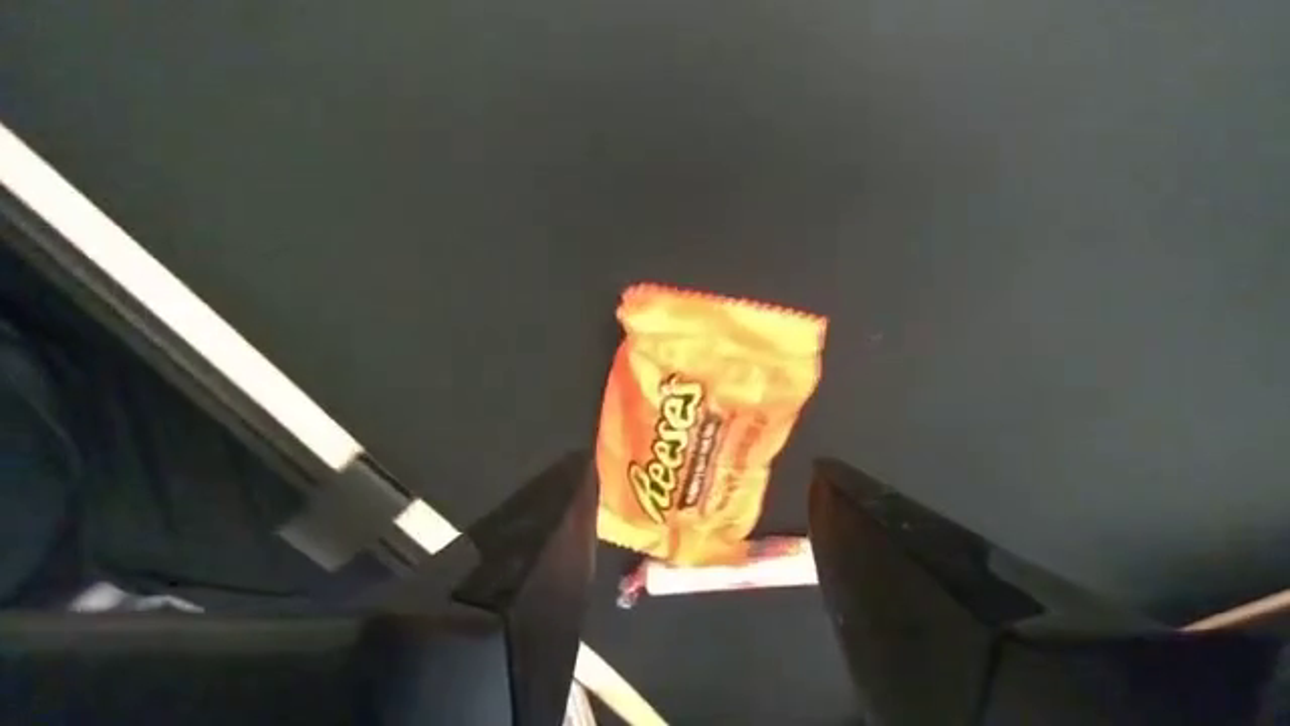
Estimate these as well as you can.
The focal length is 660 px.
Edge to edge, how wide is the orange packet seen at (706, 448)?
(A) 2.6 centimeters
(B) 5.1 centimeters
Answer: (B) 5.1 centimeters
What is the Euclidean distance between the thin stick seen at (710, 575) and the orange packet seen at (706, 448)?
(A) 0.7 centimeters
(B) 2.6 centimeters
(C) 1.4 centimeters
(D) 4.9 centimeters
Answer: (D) 4.9 centimeters
